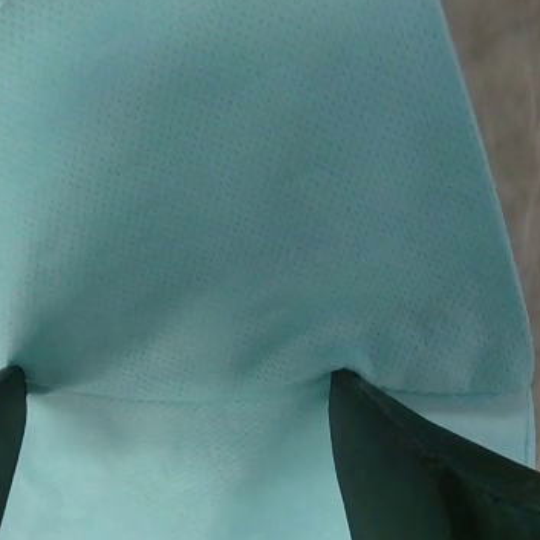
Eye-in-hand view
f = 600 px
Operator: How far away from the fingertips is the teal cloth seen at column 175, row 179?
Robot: 5.1 cm
